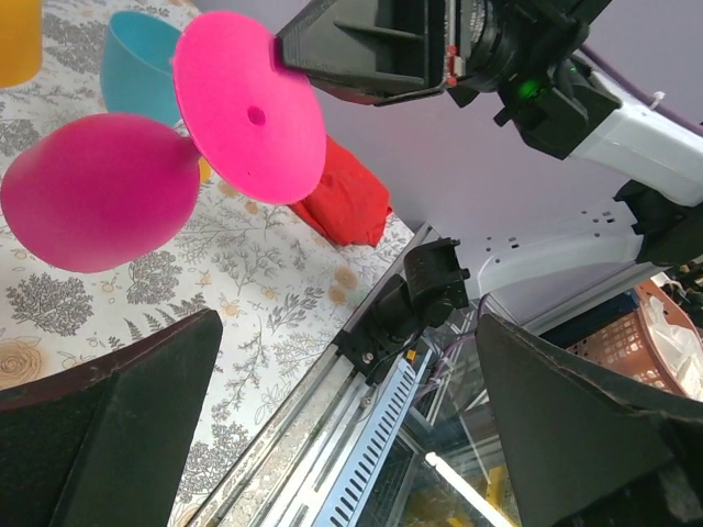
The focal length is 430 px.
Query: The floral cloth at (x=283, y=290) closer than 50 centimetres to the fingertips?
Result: yes
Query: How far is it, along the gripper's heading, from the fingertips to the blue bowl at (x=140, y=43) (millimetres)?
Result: I'd say 336 millimetres.
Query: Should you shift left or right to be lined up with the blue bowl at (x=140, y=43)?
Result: Should be left.
